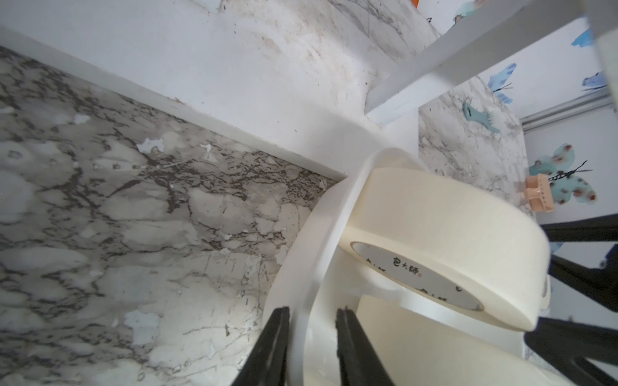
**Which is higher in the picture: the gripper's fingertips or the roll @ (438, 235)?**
the roll @ (438, 235)

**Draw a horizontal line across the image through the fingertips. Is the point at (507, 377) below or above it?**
below

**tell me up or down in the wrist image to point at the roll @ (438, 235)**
up

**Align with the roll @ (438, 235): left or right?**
right

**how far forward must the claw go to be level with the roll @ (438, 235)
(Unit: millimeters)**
12 millimeters

